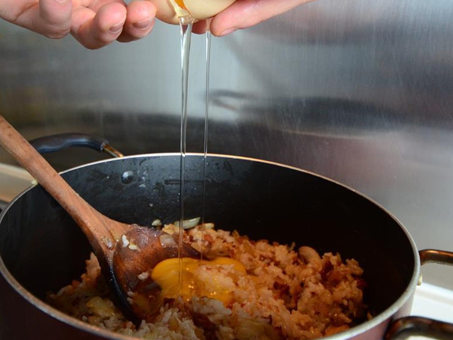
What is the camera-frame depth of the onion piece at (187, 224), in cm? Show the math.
Opposite edges: (173, 224), (200, 219)
Actual size across the line of sight ≈ 2.2 cm
Size in the image = √((200 − 173)² + (224 − 219)²) = 27 px
Focal length ≈ 580 px
Distance = focal length × actual size ÷ size in the image = 580 × 2.2 ÷ 27 = 47.3 cm
